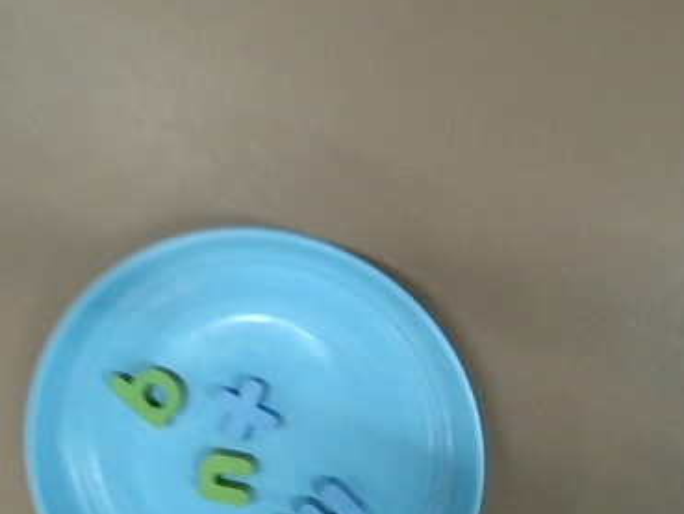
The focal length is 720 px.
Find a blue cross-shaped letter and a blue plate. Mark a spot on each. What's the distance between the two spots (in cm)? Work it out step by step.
Blue cross-shaped letter: at (243, 407), depth ≈ 31.9 cm
Blue plate: at (254, 446), depth ≈ 32.5 cm
Difference in the image plane ≈ 1.9 cm
Depth difference = 32.5 - 31.9 = 0.6 cm
Distance = sqrt(difference in the image plane^2 + depth difference^2) = sqrt(1.9^2 + 0.6^2) = 2.0 cm
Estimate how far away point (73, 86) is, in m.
0.317
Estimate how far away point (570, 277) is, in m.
0.305
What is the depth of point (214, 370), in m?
0.322
